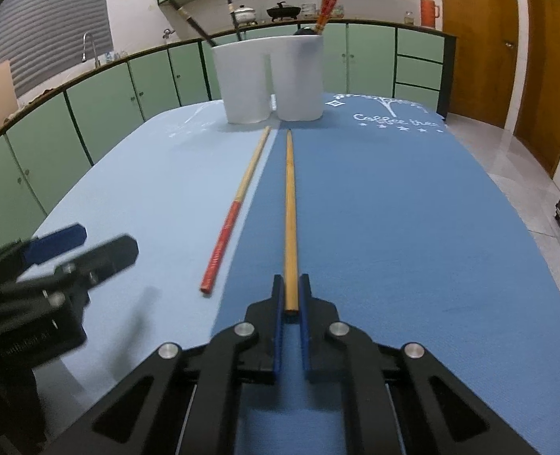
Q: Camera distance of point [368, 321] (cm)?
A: 11.2 centimeters
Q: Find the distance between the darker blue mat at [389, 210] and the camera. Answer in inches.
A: 6.6 inches
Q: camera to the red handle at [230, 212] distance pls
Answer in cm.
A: 17.9 centimeters
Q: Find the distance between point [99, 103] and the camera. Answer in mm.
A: 1022 millimeters
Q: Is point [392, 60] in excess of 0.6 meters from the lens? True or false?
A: True
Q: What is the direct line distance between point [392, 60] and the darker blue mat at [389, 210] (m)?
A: 1.836 meters
